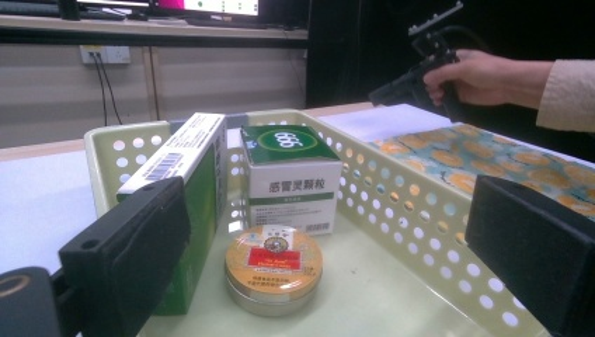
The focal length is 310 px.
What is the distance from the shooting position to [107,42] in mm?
1016

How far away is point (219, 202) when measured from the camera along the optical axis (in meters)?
0.276

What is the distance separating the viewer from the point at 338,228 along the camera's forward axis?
0.961 ft

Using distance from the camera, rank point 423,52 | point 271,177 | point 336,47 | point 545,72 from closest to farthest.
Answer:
point 271,177, point 545,72, point 423,52, point 336,47

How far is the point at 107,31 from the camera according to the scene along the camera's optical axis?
1.006 metres

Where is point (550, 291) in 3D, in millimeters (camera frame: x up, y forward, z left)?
(-27, 67, -56)

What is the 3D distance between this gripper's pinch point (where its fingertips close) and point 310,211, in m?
0.153

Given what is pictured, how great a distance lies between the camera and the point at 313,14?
1518 mm

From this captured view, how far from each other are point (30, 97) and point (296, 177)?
1407 millimetres

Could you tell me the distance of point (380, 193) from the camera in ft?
0.872

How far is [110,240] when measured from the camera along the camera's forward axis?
0.060m

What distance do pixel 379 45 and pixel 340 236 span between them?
1.388 meters

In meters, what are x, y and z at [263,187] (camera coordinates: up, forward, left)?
(-0.015, 0.241, 0.027)

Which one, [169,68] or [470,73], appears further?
[169,68]

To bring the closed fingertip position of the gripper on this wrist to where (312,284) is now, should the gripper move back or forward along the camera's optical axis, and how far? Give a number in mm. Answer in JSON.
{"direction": "forward", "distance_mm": 92}

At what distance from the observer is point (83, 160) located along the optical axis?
0.364 meters

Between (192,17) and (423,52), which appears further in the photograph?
(192,17)

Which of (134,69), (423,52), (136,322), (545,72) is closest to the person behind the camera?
(136,322)

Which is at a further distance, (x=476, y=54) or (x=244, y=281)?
(x=476, y=54)

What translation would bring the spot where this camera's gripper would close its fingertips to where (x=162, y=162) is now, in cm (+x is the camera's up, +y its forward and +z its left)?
(1.1, 7.1, 9.2)

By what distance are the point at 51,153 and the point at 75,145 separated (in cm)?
3.3

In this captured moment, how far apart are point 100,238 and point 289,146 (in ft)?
0.676

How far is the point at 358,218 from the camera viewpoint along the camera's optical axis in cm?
29.3

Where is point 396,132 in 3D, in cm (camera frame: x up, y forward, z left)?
(6.5, 55.1, -17.8)

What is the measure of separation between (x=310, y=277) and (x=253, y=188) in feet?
0.262

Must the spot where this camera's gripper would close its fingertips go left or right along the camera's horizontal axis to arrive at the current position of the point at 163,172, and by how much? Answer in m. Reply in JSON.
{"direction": "left", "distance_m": 0.086}

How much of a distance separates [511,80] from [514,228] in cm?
42.2
